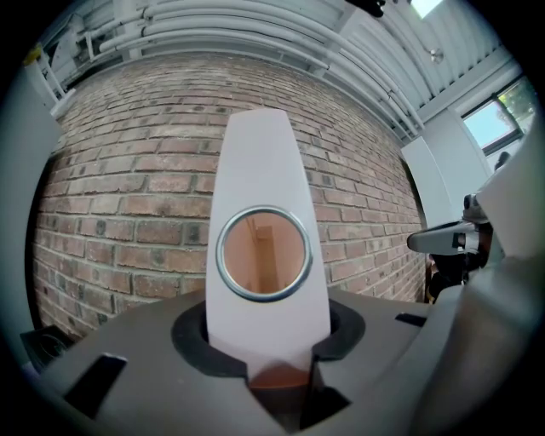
<question>What depth would a depth sensor at the camera report for the spot at pixel (178, 187)? Use centimetres. Tell me briefly.</question>
<answer>It's 25.7 cm away.</answer>
<question>Which has the larger depth value, the spot at pixel (378, 188) or the spot at pixel (180, 177)? Tell me briefly.</question>
<answer>The spot at pixel (378, 188) is further.</answer>
<question>Between the spot at pixel (378, 188) and the spot at pixel (192, 266), what's the distance? Use centimetres. Tell me briefly.</question>
<answer>My estimate is 81.8 cm.</answer>
<question>Which is at a greater distance from the camera, the spot at pixel (181, 290) or the spot at pixel (168, 199)? Tell me briefly.</question>
<answer>The spot at pixel (168, 199), by depth.</answer>
<question>What distance separates the spot at pixel (192, 266) from the camera? Use centimetres. Tell me briefly.</question>
<answer>That's 23.1 cm.</answer>
<question>Find the depth of the spot at pixel (184, 268). Use centimetres. Tell me briefly.</question>
<answer>Maybe 22.4 cm.</answer>
